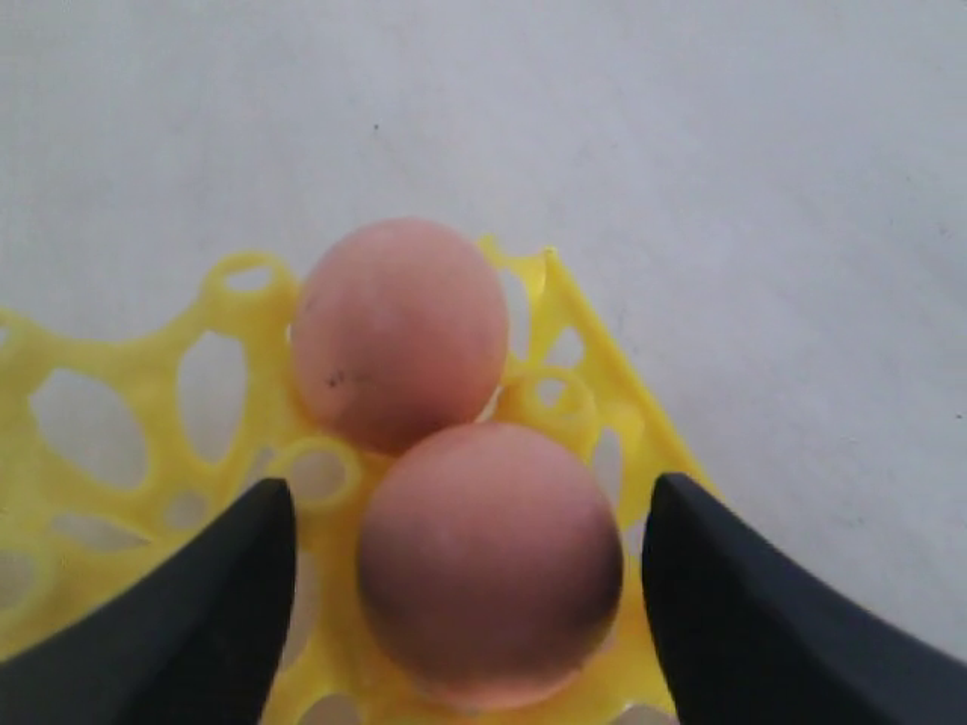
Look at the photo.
> In a horizontally flipped, selfie-style version of this photo, is the yellow tray located at (55, 574) on the left or right?
right
> Relative to the yellow tray located at (55, 574), is the camera's pointing error a rightward one?
yes
